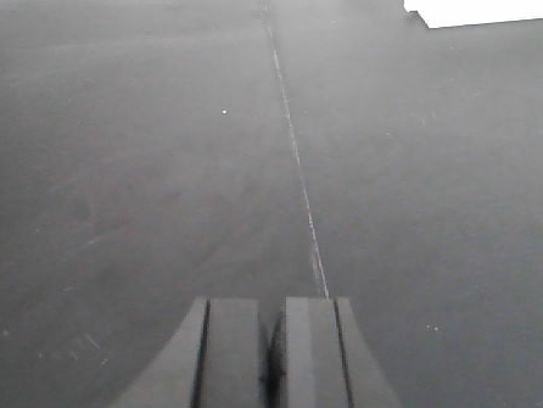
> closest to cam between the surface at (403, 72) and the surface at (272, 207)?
The surface at (272, 207).
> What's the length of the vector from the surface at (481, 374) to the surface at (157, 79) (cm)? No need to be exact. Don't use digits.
Thirty-eight centimetres.
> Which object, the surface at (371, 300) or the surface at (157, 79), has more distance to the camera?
The surface at (157, 79).
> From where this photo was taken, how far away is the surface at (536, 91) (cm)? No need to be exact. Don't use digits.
Forty-eight centimetres.
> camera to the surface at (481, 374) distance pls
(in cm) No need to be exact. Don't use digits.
Twenty-seven centimetres.
